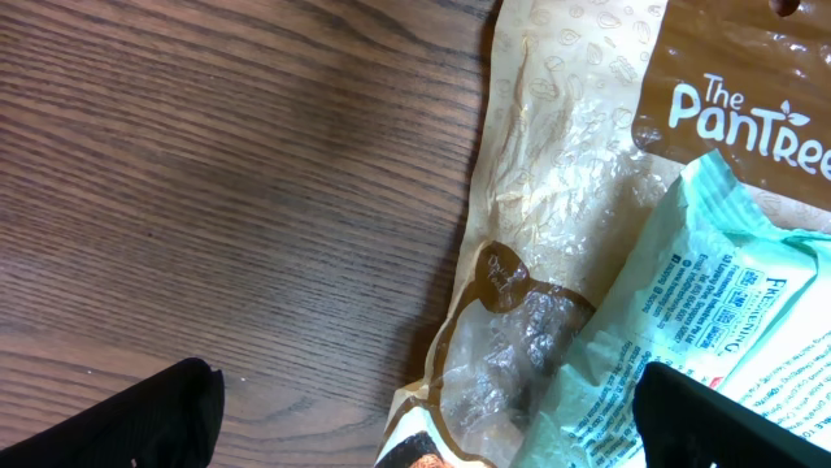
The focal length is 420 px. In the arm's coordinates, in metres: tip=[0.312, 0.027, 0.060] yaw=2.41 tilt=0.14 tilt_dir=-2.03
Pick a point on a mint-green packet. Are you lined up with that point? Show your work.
Mint-green packet: pixel (725, 277)
Going straight down, the gripper lands at: (421, 266)
Gap right in the picture ≈ 0.067 m
Gap up in the picture ≈ 0.026 m (measured parallel to the ground, though from here the point appears below the landing spot)
Picture right, in the arm's axes = (cos(yaw), sin(yaw)) = (cos(2.41), sin(2.41)) = (-0.744, 0.668)
Picture up, in the arm's axes = (-sin(yaw), cos(yaw)) = (-0.668, -0.744)
Move = gap right × picture right + gap up × picture up = 0.067 × (-0.744, 0.668) + 0.026 × (-0.668, -0.744) = (-0.067, 0.025) m
New position = tip + move = (0.312, 0.027) + (-0.067, 0.025) = (0.245, 0.052) m
Distance to move = √((-0.067)² + 0.025²) = 0.072 m
Lined up (within 0.02 m)? 0.072 ≥ 0.02, so no
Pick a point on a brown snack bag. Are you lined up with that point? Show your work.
Brown snack bag: pixel (639, 83)
Going straight down, the gripper lands at: (421, 266)
Gap right in the picture ≈ 0.060 m
Gap up in the picture ≈ 0.067 m
Picture right, in the arm's axes = (cos(yaw), sin(yaw)) = (cos(2.41), sin(2.41)) = (-0.744, 0.668)
Picture up, in the arm's axes = (-sin(yaw), cos(yaw)) = (-0.668, -0.744)
Move = gap right × picture right + gap up × picture up = 0.060 × (-0.744, 0.668) + 0.067 × (-0.668, -0.744) = (-0.089, -0.010) m
New position = tip + move = (0.312, 0.027) + (-0.089, -0.010) = (0.223, 0.017) m
Distance to move = √((-0.089)² + (-0.010)²) = 0.090 m
Lined up (within 0.02 m)? 0.090 ≥ 0.02, so no
